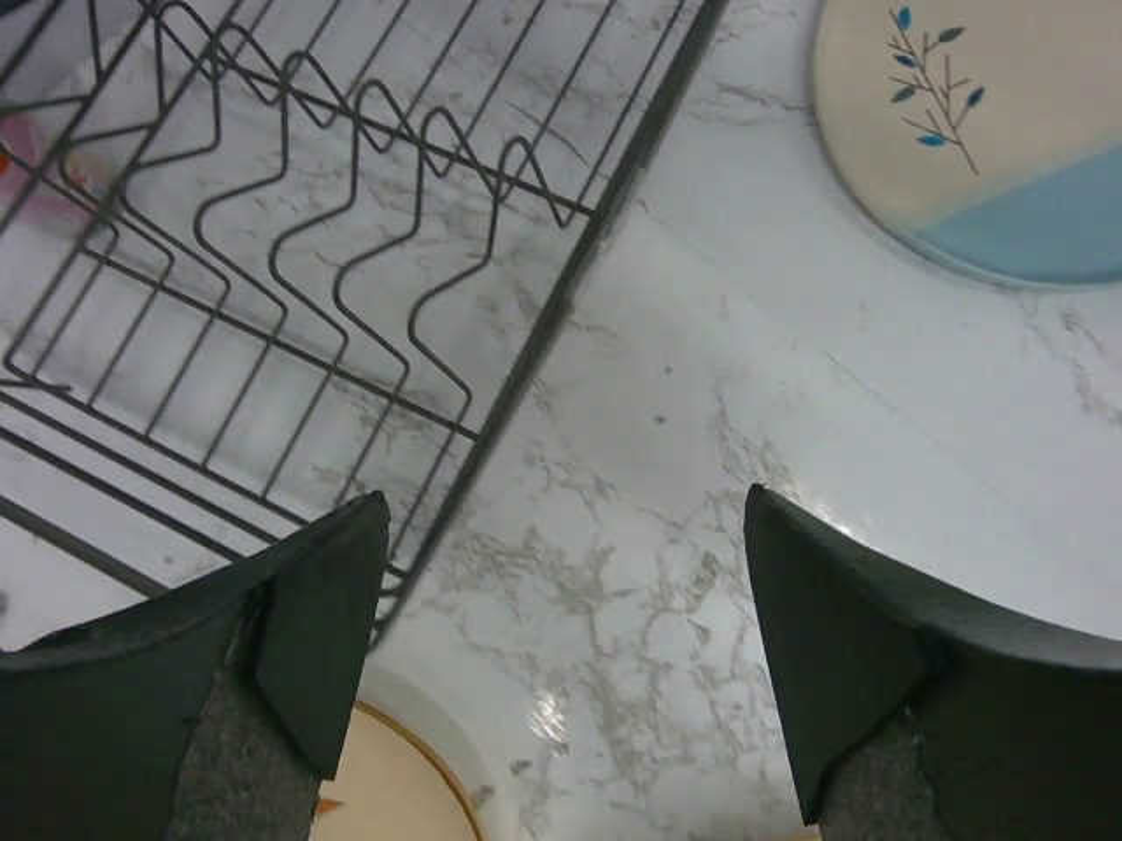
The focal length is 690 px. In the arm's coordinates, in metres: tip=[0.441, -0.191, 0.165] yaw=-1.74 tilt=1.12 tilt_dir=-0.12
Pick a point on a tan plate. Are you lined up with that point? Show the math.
Tan plate: pixel (395, 789)
Spot straight below the gripper: (598, 548)
Gap right in the image ≈ -0.079 m
Gap up in the image ≈ -0.093 m
Image right, in the arm's axes = (cos(yaw), sin(yaw)) = (cos(-1.74), sin(-1.74)) = (-0.168, -0.986)
Image up, in the arm's axes = (-sin(yaw), cos(yaw)) = (0.986, -0.168)
Move = gap right · image right + gap up · image up = -0.079 · (-0.168, -0.986) + (-0.093) · (0.986, -0.168) = (-0.078, 0.094) m
New position = tip + move = (0.441, -0.191) + (-0.078, 0.094) = (0.363, -0.097) m
Distance to move = √((-0.078)² + 0.094²) = 0.122 m
Lined up (within 0.02 m)? 0.122 ≥ 0.02, so no
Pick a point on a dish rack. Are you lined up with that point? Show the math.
Dish rack: pixel (298, 310)
Spot straight below the gripper: (598, 548)
Gap right in the image ≈ -0.138 m
Gap up in the image ≈ 0.109 m
Image right, in the arm's axes = (cos(yaw), sin(yaw)) = (cos(-1.74), sin(-1.74)) = (-0.168, -0.986)
Image up, in the arm's axes = (-sin(yaw), cos(yaw)) = (0.986, -0.168)
Move = gap right · image right + gap up · image up = -0.138 · (-0.168, -0.986) + 0.109 · (0.986, -0.168) = (0.131, 0.118) m
New position = tip + move = (0.441, -0.191) + (0.131, 0.118) = (0.572, -0.073) m
Distance to move = √(0.131² + 0.118²) = 0.176 m
Lined up (within 0.02 m)? 0.176 ≥ 0.02, so no
